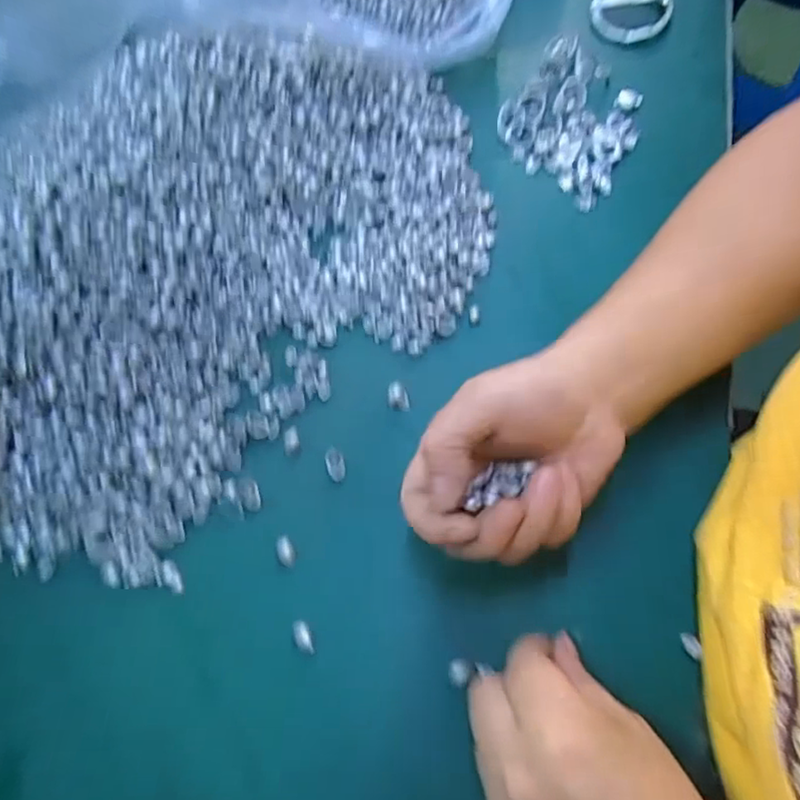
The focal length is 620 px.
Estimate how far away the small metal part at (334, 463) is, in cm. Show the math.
Endpoints: (332, 448), (339, 483)
Physical span ≈ 2.0 cm
Span in pixels = √((339 − 332)² + (483 − 448)²) = 36 px
Depth = focal length × physical span / span in pixels = 620 × 2.0 / 36 = 34.4 cm
